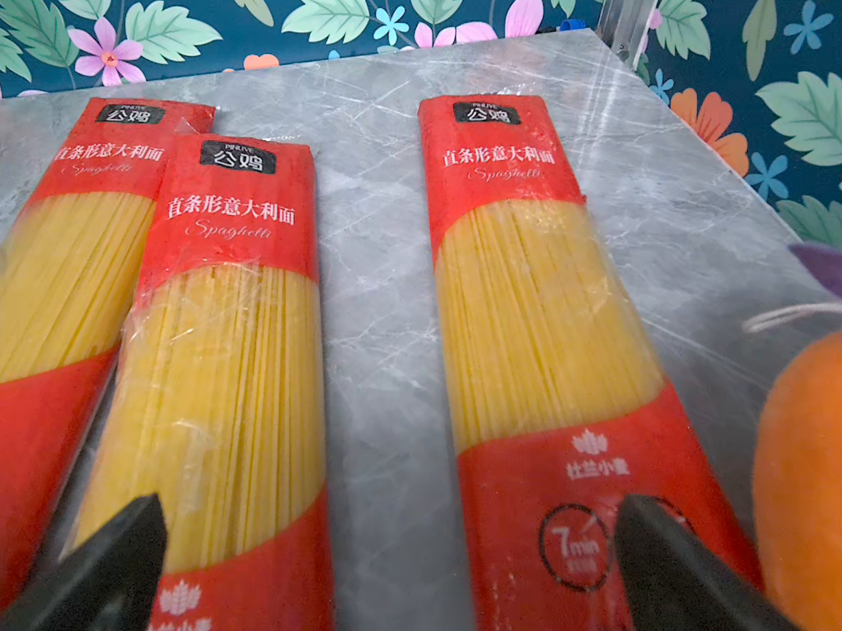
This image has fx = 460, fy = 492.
**fingertips to the red packs located at (x=225, y=313) under 9 cm? Return a boolean.**
False

